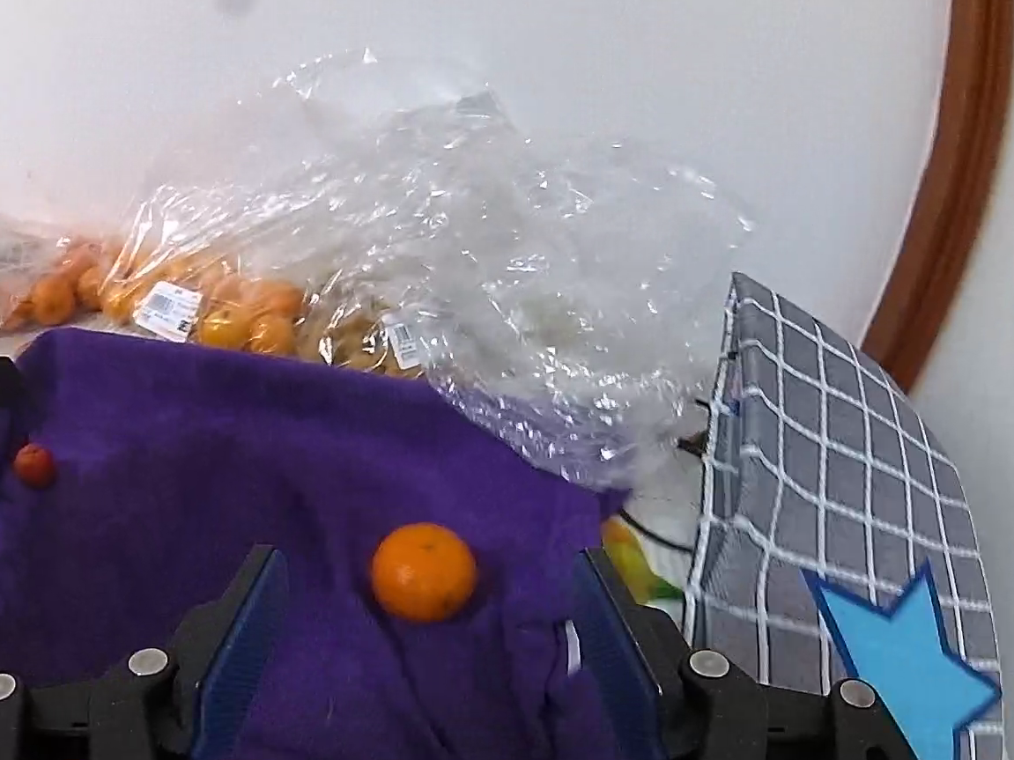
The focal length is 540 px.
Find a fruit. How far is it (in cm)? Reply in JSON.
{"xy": [425, 565], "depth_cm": 20.4}
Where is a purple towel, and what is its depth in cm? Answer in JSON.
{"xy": [459, 733], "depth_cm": 17.4}
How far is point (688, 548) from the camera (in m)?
0.266
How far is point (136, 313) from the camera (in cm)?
35.2
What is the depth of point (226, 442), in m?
0.282
